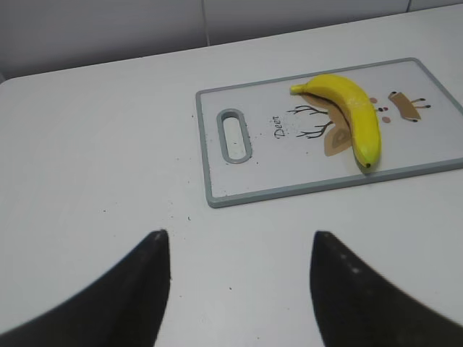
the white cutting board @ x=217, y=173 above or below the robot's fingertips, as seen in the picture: above
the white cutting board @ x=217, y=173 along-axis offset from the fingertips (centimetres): 30.7
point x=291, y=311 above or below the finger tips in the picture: below
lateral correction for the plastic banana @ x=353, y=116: right
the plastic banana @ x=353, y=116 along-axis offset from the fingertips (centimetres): 34.1
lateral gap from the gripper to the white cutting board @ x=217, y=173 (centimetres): left by 2.4
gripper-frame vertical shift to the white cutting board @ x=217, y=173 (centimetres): down by 9.4
